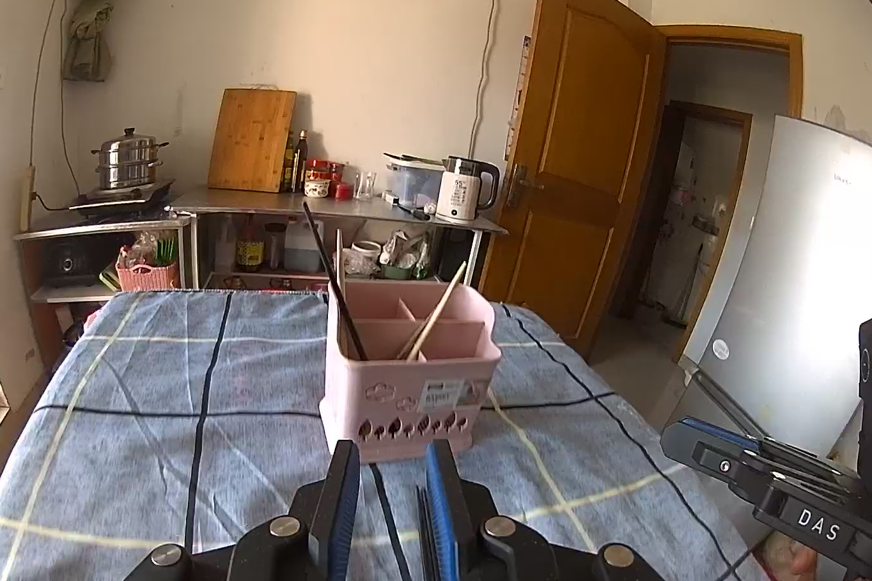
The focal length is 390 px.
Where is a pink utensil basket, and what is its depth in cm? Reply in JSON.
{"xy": [388, 405], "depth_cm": 33.7}
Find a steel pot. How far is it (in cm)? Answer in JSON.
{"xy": [129, 160], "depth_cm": 103.0}
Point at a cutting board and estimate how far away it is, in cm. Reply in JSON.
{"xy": [253, 125], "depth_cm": 133.1}
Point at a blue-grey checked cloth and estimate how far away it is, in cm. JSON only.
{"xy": [97, 477], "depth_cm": 26.3}
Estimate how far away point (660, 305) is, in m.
3.170
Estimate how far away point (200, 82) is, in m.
1.207
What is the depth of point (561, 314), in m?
1.842
